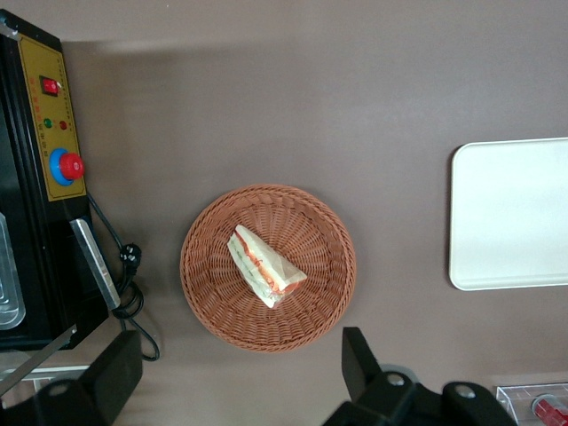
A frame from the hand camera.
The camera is six hundred six millimetres above the work surface.
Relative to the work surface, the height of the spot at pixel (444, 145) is zero millimetres.
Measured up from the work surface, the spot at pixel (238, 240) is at fifty millimetres.
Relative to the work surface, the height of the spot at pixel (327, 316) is forty-seven millimetres.
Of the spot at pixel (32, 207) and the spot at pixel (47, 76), the spot at pixel (47, 76) is lower.
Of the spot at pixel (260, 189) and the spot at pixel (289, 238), the spot at pixel (260, 189) is higher.
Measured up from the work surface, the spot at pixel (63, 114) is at forty-one millimetres.
